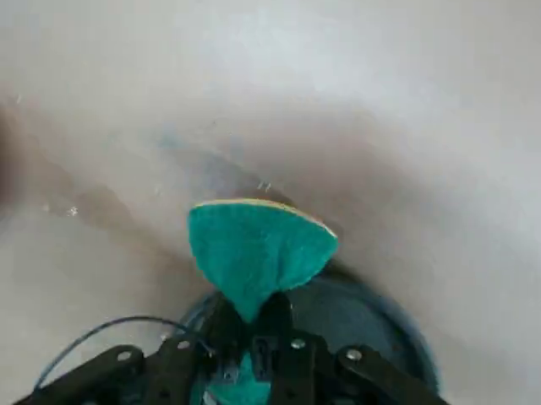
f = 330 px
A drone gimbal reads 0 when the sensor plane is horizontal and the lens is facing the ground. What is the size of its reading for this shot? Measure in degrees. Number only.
17

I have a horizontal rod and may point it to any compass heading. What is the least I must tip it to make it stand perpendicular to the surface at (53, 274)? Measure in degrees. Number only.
90

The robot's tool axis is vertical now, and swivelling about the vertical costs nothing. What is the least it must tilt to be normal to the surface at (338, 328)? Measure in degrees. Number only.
6

